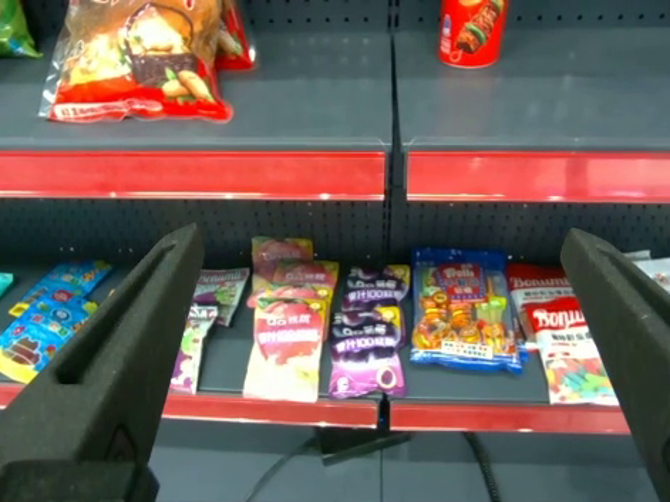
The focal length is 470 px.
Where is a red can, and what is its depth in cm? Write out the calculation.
Position in the image: (470, 47)
Opposite edges: (441, 31), (501, 35)
Apparent span = √((501 - 441)² + (35 - 31)²) = 60 px
Actual span ≈ 6.1 cm
Distance from the camera = focal length × actual span / apparent span = 470 × 6.1 / 60 = 47.8 cm
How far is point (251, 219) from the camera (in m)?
0.832
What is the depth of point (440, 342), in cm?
68.9
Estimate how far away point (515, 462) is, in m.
0.971
